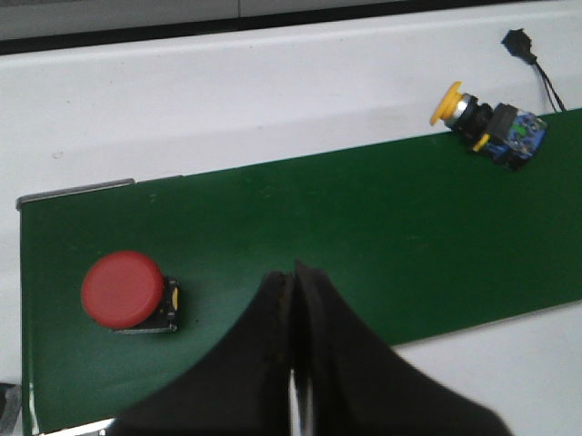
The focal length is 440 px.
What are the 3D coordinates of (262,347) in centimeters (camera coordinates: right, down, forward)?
(-0.5, 2.6, 7.9)

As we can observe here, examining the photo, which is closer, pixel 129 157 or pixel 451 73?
pixel 129 157

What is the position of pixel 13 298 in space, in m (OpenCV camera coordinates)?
(-0.216, 0.078, 0.349)

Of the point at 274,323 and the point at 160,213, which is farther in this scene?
the point at 160,213

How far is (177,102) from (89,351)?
236 millimetres

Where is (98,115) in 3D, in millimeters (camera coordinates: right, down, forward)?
(-176, -75, 410)

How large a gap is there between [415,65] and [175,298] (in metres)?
0.337

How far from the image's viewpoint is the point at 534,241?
32.4 centimetres

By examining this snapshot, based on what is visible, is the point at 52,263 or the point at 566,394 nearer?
the point at 52,263

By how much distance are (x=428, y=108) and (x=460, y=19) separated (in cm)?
12.4

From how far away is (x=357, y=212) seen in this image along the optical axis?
12.70 inches

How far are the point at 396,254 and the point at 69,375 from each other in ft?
0.724

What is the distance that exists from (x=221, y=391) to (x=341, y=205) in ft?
0.866

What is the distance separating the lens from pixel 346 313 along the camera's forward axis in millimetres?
92

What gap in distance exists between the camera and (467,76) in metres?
0.460

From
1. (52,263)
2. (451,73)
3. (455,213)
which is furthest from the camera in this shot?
(451,73)

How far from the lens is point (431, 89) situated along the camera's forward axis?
45.0cm

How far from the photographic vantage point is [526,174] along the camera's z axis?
343mm

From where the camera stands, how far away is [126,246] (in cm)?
30.0

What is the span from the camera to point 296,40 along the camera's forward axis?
460mm

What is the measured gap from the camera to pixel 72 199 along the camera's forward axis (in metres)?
0.308

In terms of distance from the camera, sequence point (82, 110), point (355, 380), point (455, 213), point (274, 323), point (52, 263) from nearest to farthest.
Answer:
point (355, 380)
point (274, 323)
point (52, 263)
point (455, 213)
point (82, 110)

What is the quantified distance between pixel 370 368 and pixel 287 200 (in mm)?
252
